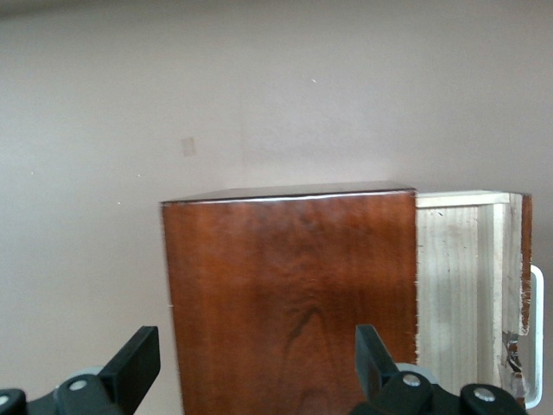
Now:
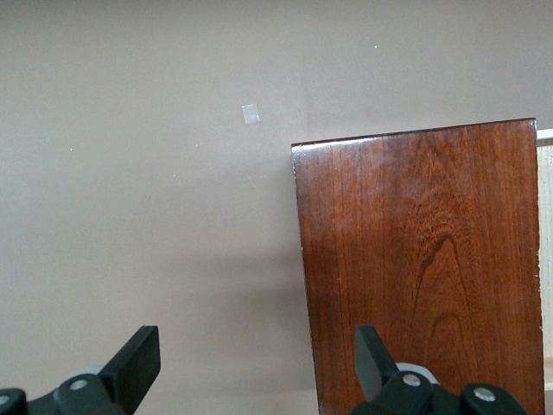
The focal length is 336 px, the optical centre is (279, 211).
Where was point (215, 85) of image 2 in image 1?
[156, 117]
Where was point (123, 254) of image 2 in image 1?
[75, 273]
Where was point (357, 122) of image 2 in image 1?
[293, 159]
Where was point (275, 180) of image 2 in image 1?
hidden
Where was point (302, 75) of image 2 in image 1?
[239, 109]
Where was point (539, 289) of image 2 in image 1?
hidden
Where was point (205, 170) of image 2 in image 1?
[146, 200]
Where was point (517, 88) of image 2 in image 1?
[471, 129]
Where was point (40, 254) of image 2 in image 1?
[7, 266]
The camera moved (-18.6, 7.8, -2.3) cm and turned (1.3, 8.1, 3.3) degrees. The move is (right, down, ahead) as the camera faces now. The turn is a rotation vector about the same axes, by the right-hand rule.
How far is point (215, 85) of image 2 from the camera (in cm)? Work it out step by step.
In image 1: (156, 117)
Lens distortion: small
With the camera's turn undone = (156, 117) rotated by (-1.3, -8.1, -3.3) degrees = (94, 128)
Parallax in x = 94 - 215 = -121 px
Pixels from centre = 94 - 279 = -185 px
Depth = (focal length * move right - pixels from centre * move ahead) / parallax = (336 * (-18.6) - (-185) * (-2.3)) / (-121) = (-6249.6 - 425.5) / (-121) = -6675.1 / (-121) = 55.2 cm
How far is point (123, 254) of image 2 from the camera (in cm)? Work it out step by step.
In image 1: (75, 273)
Lens distortion: small
With the camera's turn undone = (75, 273) rotated by (-1.3, -8.1, -3.3) degrees = (7, 302)
Parallax in x = 7 - 123 = -116 px
Pixels from centre = 7 - 279 = -272 px
Depth = (focal length * move right - pixels from centre * move ahead) / parallax = (336 * (-18.6) - (-272) * (-2.3)) / (-116) = (-6249.6 - 625.6) / (-116) = -6875.2 / (-116) = 59.3 cm
